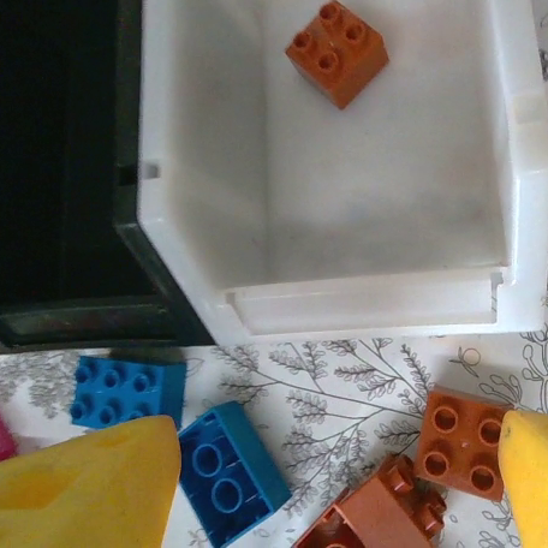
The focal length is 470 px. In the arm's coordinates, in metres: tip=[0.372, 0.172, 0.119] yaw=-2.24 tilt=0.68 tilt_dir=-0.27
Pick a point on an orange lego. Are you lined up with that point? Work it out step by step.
Orange lego: at (391, 514)
Spot straight below the gripper: (414, 389)
Gap right in the picture ≈ -0.005 m
Gap up in the picture ≈ -0.039 m
Picture right, in the arm's axes = (cos(yaw), sin(yaw)) = (cos(-2.24), sin(-2.24)) = (-0.620, -0.784)
Picture up, in the arm's axes = (-sin(yaw), cos(yaw)) = (0.784, -0.620)
Move = gap right · picture right + gap up · picture up = -0.005 · (-0.620, -0.784) + (-0.039) · (0.784, -0.620) = (-0.027, 0.028) m
Target = tip + move = (0.372, 0.172) + (-0.027, 0.028) = (0.345, 0.200) m
Distance to move = √((-0.027)² + 0.028²) = 0.039 m
Lined up (within 0.02 m)? 0.039 ≥ 0.02, so no
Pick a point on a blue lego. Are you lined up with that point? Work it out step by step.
Blue lego: at (232, 482)
Spot straight below the gripper: (414, 389)
Gap right in the picture ≈ -0.071 m
Gap up in the picture ≈ -0.034 m
Picture right, in the arm's axes = (cos(yaw), sin(yaw)) = (cos(-2.24), sin(-2.24)) = (-0.620, -0.784)
Picture up, in the arm's axes = (-sin(yaw), cos(yaw)) = (0.784, -0.620)
Move = gap right · picture right + gap up · picture up = -0.071 · (-0.620, -0.784) + (-0.034) · (0.784, -0.620) = (0.017, 0.077) m
Target = tip + move = (0.372, 0.172) + (0.017, 0.077) = (0.389, 0.249) m
Distance to move = √(0.017² + 0.077²) = 0.079 m
Lined up (within 0.02 m)? 0.079 ≥ 0.02, so no
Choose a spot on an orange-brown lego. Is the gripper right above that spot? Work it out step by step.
Orange-brown lego: at (339, 52)
Spot straight below the gripper: (414, 389)
Gap right in the picture ≈ -0.022 m
Gap up in the picture ≈ 0.142 m
Picture right, in the arm's axes = (cos(yaw), sin(yaw)) = (cos(-2.24), sin(-2.24)) = (-0.620, -0.784)
Picture up, in the arm's axes = (-sin(yaw), cos(yaw)) = (0.784, -0.620)
Move = gap right · picture right + gap up · picture up = -0.022 · (-0.620, -0.784) + 0.142 · (0.784, -0.620) = (0.125, -0.071) m
Target = tip + move = (0.372, 0.172) + (0.125, -0.071) = (0.497, 0.101) m
Distance to move = √(0.125² + (-0.071)²) = 0.144 m
Lined up (within 0.02 m)? 0.144 ≥ 0.02, so no
